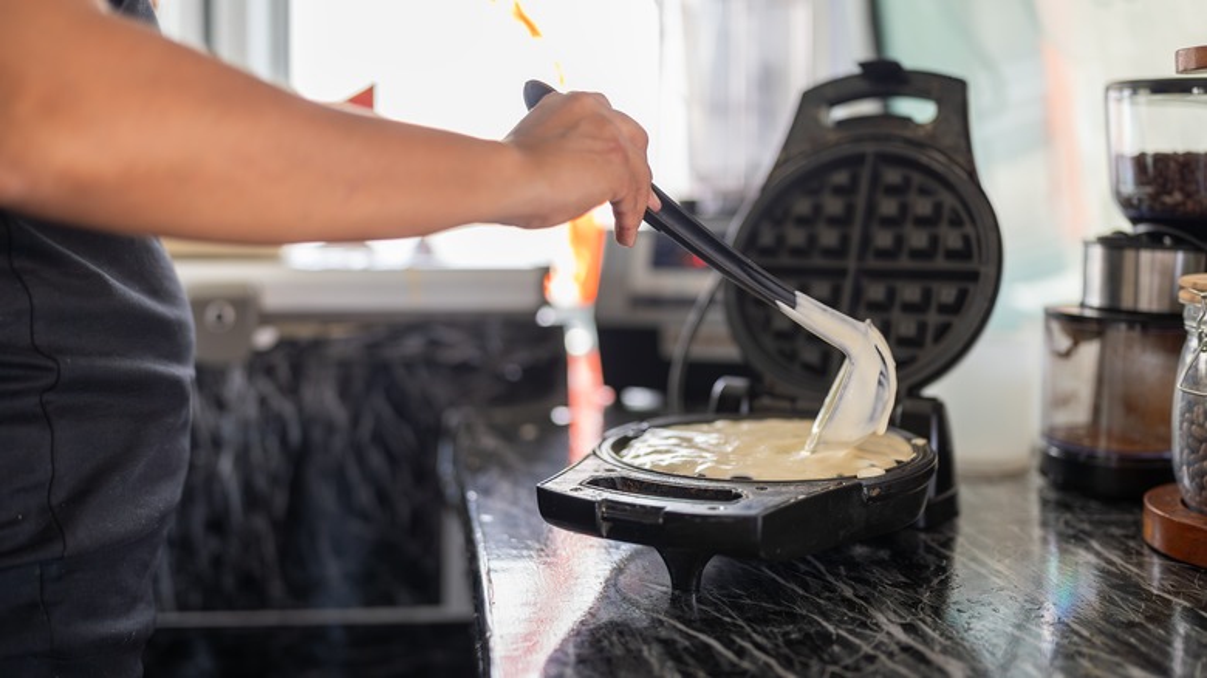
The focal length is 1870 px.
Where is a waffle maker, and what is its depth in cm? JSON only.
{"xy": [853, 260], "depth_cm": 121.7}
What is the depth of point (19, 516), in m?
0.949
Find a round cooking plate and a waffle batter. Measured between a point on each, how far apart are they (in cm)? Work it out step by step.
Round cooking plate: at (755, 452), depth: about 104.1 cm
Waffle batter: at (759, 452), depth: about 104.0 cm
Gap in the image plane: about 0.2 cm
Depth gap = 104.1 - 104.0 = 0.1 cm
Total distance = sqrt(gap in the image plane^2 + depth gap^2) = sqrt(0.2^2 + 0.1^2) = 0.2 cm
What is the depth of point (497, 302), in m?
1.693
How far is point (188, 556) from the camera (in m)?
1.645
